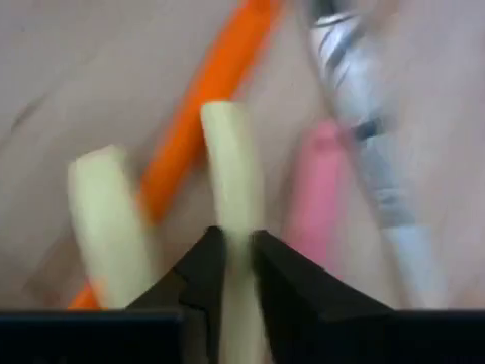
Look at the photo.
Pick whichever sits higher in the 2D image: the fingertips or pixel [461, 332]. the fingertips
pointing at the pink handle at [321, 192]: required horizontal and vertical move 0.033m to the right; 0.011m up
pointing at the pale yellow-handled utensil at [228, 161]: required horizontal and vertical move 0.003m to the left; 0.025m up
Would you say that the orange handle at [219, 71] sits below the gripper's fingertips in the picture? no
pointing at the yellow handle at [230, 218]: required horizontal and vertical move 0.003m to the left; 0.008m up
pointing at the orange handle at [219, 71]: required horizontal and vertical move 0.006m to the left; 0.054m up
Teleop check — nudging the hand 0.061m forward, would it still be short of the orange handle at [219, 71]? no
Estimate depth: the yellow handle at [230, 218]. about 0.108m
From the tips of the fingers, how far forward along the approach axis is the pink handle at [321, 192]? about 0.019m
